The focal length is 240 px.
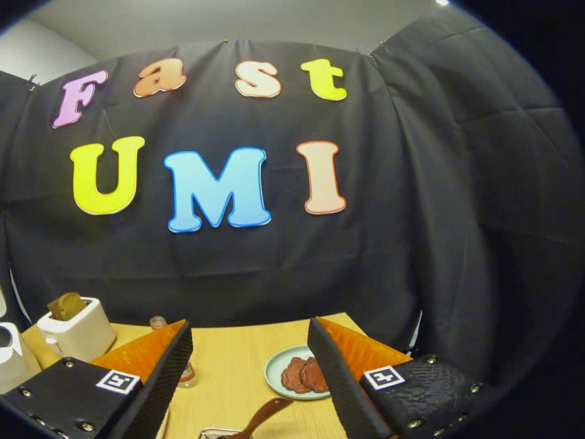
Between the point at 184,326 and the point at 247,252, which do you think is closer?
the point at 184,326

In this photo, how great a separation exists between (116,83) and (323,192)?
103.0 cm

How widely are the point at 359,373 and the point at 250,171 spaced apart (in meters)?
0.745

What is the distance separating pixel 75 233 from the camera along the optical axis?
0.570 meters

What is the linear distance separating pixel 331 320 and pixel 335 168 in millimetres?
589

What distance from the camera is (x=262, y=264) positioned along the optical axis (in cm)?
75.1

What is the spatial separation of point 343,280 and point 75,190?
1076 millimetres

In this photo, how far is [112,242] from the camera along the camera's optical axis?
620 mm

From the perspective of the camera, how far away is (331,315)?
683mm

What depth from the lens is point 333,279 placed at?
802 mm

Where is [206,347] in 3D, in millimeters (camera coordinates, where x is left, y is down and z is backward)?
(216, 398, -511)

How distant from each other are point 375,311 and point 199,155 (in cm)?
92.8

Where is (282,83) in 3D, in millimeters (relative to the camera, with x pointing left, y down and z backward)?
(11, -628, -800)

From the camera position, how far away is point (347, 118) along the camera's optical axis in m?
0.847

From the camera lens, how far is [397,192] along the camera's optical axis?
0.852 m

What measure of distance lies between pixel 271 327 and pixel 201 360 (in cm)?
24.3

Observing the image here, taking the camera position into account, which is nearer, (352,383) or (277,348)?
(352,383)

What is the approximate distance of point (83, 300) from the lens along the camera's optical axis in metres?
0.405

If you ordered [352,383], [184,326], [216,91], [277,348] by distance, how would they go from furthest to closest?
1. [216,91]
2. [277,348]
3. [184,326]
4. [352,383]

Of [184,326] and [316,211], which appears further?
[316,211]

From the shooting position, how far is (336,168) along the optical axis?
82.6 cm

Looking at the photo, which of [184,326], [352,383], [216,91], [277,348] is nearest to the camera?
[352,383]

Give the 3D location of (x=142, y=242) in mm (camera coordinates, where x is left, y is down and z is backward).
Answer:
(497, 85, -653)
